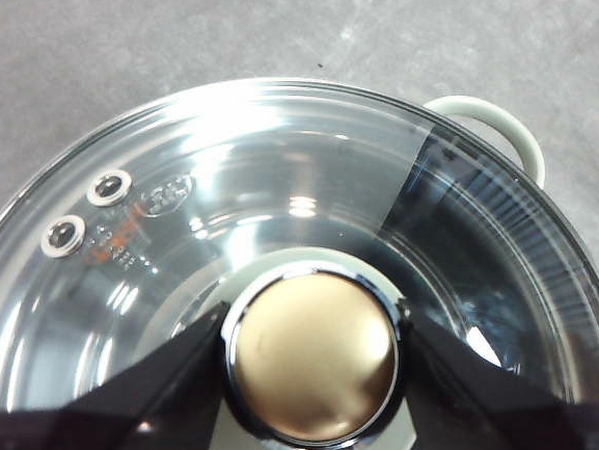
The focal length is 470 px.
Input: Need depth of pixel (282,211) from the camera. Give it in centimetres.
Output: Approximately 22.3 centimetres
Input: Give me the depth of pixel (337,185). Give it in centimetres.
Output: Approximately 22.2 centimetres
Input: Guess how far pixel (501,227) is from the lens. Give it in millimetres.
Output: Approximately 204 millimetres
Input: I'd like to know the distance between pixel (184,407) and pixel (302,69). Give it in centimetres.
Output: Approximately 33.3 centimetres
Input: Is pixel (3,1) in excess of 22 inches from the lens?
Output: No
